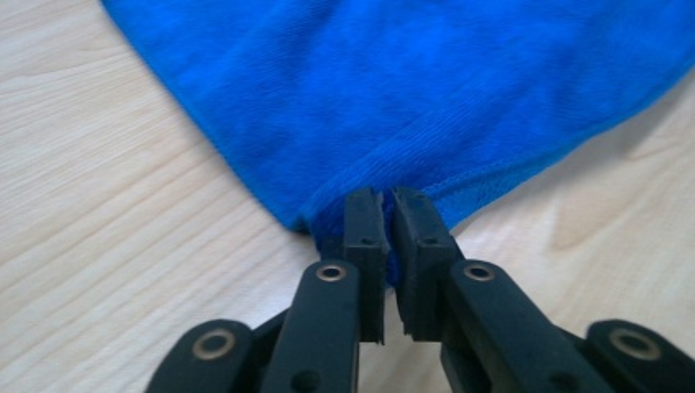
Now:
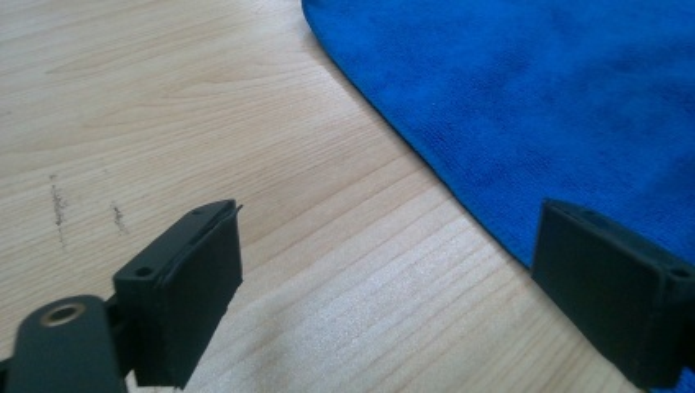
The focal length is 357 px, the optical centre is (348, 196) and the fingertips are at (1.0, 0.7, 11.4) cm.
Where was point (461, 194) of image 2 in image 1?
[240, 167]
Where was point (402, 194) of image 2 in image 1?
[200, 176]
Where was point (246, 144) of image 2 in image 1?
[53, 139]
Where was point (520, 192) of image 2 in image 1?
[301, 156]
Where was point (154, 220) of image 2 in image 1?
out of view
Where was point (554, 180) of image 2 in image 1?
[337, 134]
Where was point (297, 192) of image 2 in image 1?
[100, 183]
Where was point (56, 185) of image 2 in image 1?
out of view
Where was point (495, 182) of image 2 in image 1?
[277, 151]
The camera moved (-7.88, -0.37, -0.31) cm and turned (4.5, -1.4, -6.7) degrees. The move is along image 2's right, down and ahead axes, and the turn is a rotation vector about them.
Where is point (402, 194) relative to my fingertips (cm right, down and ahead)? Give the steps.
Same point in image 1: (200, 176)
Lens distortion: small
Corrected for the turn = (200, 176) rotated by (-4.5, 1.4, 6.7) degrees = (212, 188)
Disparity in x = 212 - 402 = -190 px
Pixels from centre = 212 - 348 = -136 px
Depth = (focal length * move right - pixels from centre * move ahead) / disparity = (357 * (-7.88) - (-136) * (-0.31)) / (-190) = (-2813.16 - 42.16) / (-190) = -2855.32 / (-190) = 15.0 cm
Right of the camera = (x - centre x) * depth / focal length = (402 - 348) * 15.0 / 357 = 2.3 cm
Down from the camera = (y - centre y) * depth / focal length = (194 - 196) * 15.0 / 357 = -0.1 cm
Offset = (right, down, depth) - fingertips = (2.3, -0.1, 15.0) - (1.0, 0.7, 11.4) = (1.3, -0.8, 3.6) cm
Is that point where the fingertips would close? no
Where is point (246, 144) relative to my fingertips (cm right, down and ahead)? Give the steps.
Same point in image 1: (53, 139)
Lens distortion: small
Corrected for the turn = (53, 139) rotated by (-4.5, 1.4, 6.7) degrees = (78, 136)
Disparity in x = 78 - 246 = -168 px
Pixels from centre = 78 - 348 = -270 px
Depth = (focal length * move right - pixels from centre * move ahead) / disparity = (357 * (-7.88) - (-270) * (-0.31)) / (-168) = (-2813.16 - 83.7) / (-168) = -2896.86 / (-168) = 17.2 cm
Right of the camera = (x - centre x) * depth / focal length = (246 - 348) * 17.2 / 357 = -4.9 cm
Down from the camera = (y - centre y) * depth / focal length = (144 - 196) * 17.2 / 357 = -2.5 cm
Offset = (right, down, depth) - fingertips = (-4.9, -2.5, 17.2) - (1.0, 0.7, 11.4) = (-5.9, -3.2, 5.8) cm
Is that point where the fingertips would close? no
